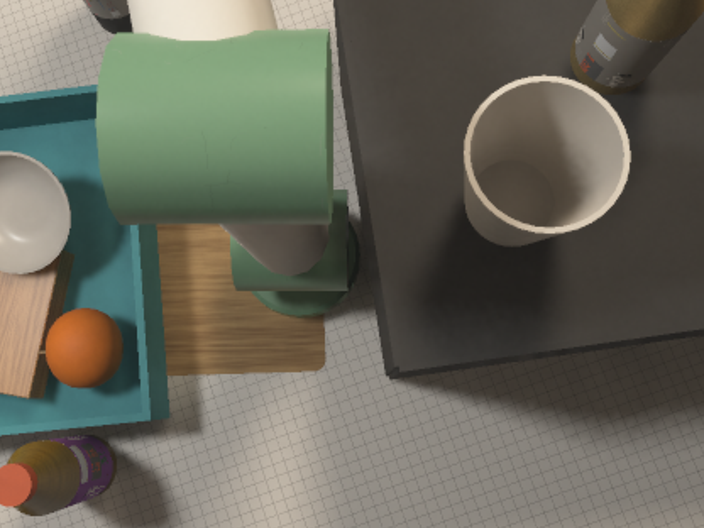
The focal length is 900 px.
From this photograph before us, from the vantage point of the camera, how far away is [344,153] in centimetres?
85.7

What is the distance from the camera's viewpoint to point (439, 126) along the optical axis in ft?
1.906

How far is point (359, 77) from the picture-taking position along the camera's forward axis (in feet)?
1.924

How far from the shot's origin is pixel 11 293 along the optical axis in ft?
2.625

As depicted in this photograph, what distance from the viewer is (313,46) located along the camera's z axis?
0.355 m

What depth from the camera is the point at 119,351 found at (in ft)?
2.577
